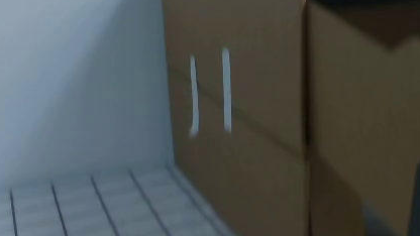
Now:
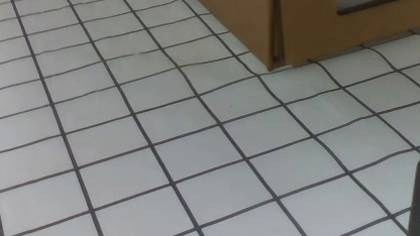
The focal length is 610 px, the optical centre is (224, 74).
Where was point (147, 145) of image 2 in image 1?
out of view
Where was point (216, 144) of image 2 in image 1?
out of view
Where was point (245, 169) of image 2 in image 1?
out of view
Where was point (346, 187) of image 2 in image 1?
out of view
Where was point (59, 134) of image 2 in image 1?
out of view
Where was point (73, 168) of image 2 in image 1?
out of view
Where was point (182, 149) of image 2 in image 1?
out of view
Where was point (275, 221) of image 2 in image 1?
out of view
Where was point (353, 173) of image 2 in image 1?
out of view
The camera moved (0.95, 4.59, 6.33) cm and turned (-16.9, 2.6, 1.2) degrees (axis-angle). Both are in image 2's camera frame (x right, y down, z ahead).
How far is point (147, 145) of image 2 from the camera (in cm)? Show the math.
Match in image 1: out of view, so can't triangulate
Estimated depth: about 38.5 cm
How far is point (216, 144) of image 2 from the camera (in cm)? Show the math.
Match in image 1: out of view, so can't triangulate
Estimated depth: about 38.3 cm
